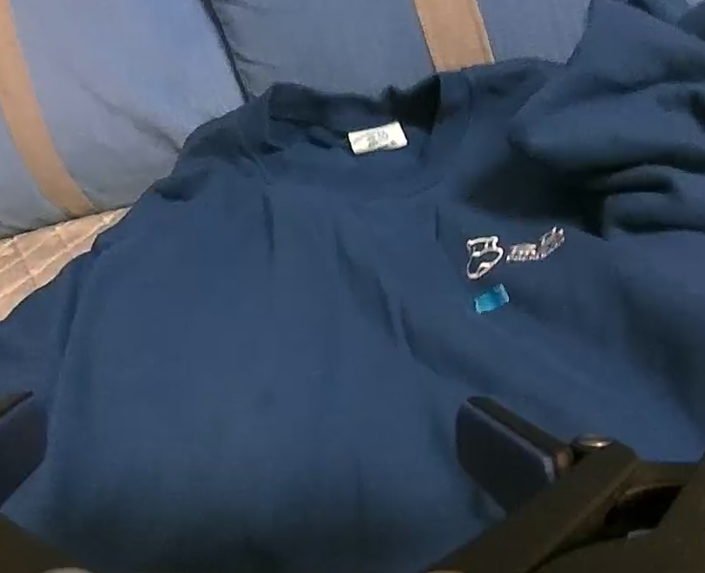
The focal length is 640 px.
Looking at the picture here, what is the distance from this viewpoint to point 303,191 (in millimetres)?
447

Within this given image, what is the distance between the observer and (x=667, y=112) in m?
0.300

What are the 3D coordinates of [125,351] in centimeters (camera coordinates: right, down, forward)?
(-13.8, 4.1, 38.1)

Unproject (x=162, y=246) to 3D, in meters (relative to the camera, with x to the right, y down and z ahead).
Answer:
(-0.135, -0.028, 0.450)

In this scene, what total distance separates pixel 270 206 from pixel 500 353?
0.215 meters

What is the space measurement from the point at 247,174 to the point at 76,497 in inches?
10.42

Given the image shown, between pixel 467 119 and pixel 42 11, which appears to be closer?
pixel 467 119

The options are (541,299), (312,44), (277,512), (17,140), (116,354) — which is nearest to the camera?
(277,512)

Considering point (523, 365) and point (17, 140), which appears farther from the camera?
point (17, 140)

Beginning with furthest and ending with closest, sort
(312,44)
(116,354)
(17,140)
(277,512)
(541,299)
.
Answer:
(17,140), (312,44), (116,354), (541,299), (277,512)

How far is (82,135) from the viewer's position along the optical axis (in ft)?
1.688

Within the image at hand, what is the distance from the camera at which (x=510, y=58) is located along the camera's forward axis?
0.425m

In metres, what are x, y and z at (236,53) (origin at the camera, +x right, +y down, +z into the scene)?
(-0.089, -0.184, 0.484)

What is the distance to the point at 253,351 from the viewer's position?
35.7 cm

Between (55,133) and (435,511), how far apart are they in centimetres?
45.5

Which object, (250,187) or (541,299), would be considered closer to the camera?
(541,299)

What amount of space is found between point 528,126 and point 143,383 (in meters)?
0.254

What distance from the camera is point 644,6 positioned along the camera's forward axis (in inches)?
13.85

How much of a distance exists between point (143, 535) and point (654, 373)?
239 millimetres

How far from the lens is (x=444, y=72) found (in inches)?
16.40

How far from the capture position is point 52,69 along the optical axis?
489 mm

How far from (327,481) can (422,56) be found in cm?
30.0

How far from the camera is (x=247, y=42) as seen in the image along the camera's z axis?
0.469 metres
